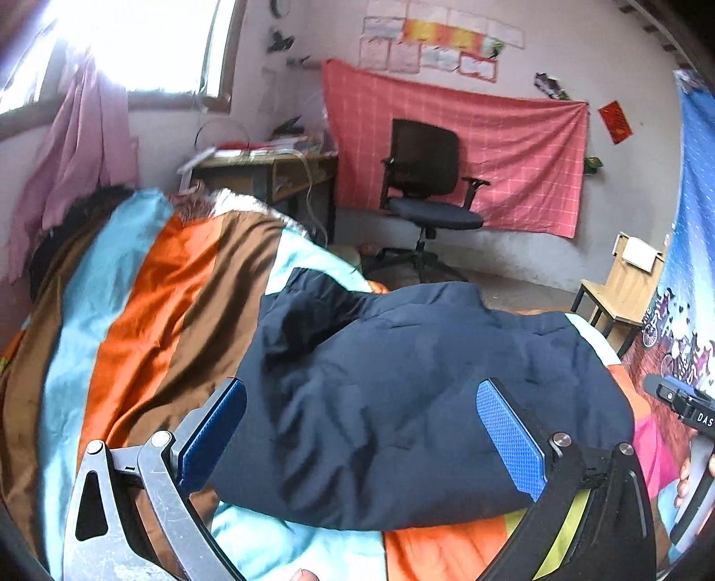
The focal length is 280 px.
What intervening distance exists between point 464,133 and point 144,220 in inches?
67.42

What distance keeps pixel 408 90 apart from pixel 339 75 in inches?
17.13

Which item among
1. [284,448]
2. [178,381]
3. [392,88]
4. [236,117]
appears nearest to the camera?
[284,448]

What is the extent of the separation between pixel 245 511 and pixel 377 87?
6.220 feet

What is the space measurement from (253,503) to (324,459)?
8.9 centimetres

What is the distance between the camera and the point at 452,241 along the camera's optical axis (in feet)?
5.988

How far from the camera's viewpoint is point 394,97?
1333mm

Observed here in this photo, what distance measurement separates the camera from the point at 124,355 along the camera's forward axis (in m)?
0.292

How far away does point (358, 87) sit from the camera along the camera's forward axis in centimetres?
131.7

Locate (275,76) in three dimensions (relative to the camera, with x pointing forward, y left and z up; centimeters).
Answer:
(111.2, 46.8, 126.7)

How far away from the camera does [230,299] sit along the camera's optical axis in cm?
43.9

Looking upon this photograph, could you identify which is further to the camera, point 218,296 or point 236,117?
point 236,117

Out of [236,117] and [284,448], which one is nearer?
[284,448]

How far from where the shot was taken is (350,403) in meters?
0.234

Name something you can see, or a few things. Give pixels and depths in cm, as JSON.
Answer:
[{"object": "bedspread", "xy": [170, 304], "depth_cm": 41.0}, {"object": "jacket", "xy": [402, 402], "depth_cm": 23.3}]

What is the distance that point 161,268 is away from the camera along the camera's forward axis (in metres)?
0.444

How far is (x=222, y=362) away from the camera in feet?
1.232

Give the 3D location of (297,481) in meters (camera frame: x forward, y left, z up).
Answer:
(0.205, 0.054, -0.162)
